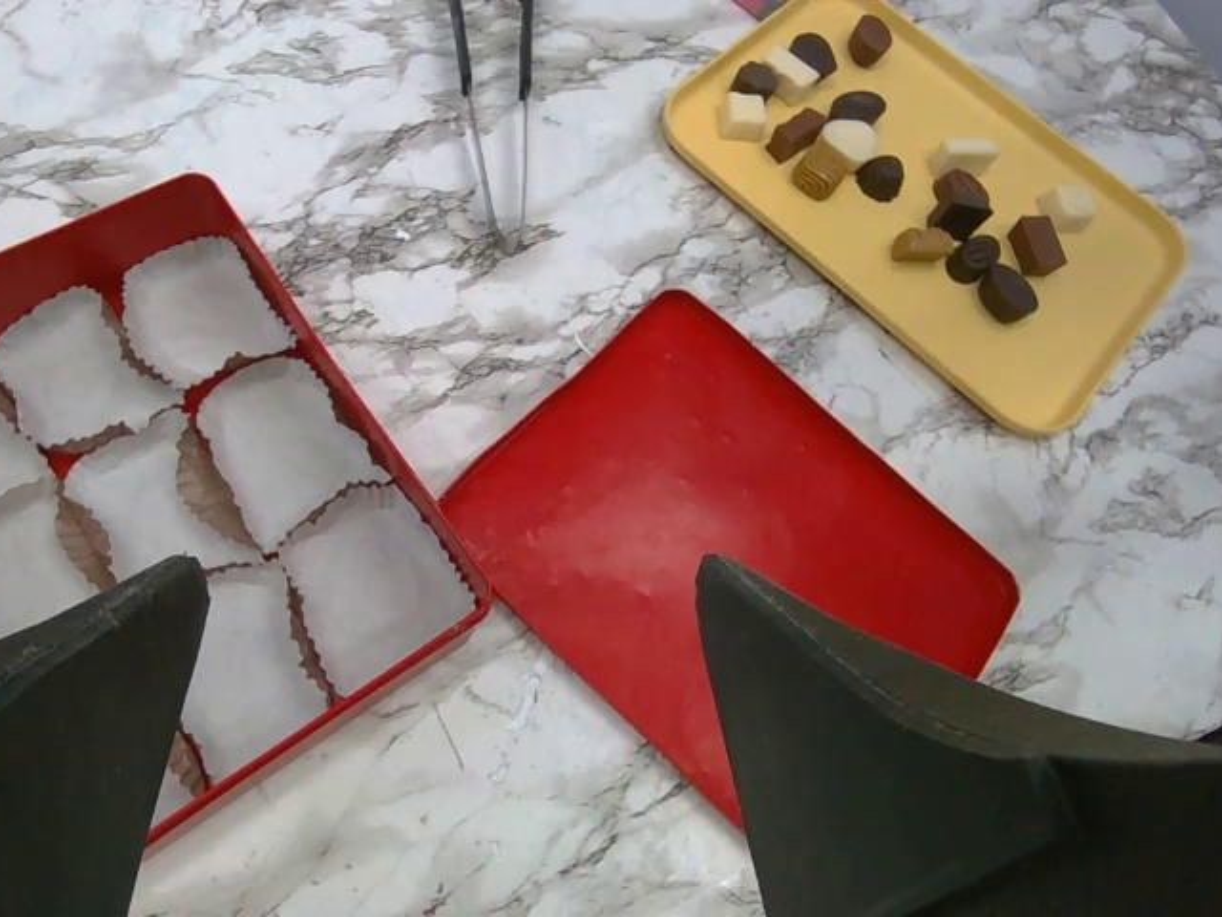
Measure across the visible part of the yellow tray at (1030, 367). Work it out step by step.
Real size: about 31.1 cm
Edge pixels: (734, 46), (1124, 350)
Size in the image = sqrt((1124 - 734)^2 + (350 - 46)^2) = 494 px
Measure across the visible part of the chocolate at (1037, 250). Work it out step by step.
Real size: about 3.9 cm
Edge pixels: (1025, 216), (1046, 273)
Size in the image = sqrt((1046 - 1025)^2 + (273 - 216)^2) = 61 px
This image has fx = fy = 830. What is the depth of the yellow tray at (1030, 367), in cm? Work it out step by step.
Distance = focal length * real size / size in the image = 830 * 31.1 / 494 = 52.3 cm
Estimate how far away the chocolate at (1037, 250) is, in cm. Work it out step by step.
Distance = focal length * real size / size in the image = 830 * 3.9 / 61 = 53.1 cm
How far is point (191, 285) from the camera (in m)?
0.408
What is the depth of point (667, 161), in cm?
51.0
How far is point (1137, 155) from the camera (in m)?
0.575
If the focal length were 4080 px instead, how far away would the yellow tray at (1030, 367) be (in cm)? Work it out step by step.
Distance = focal length * real size / size in the image = 4080 * 31.1 / 494 = 256.9 cm
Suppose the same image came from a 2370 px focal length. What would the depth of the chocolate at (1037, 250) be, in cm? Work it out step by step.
Distance = focal length * real size / size in the image = 2370 * 3.9 / 61 = 151.5 cm
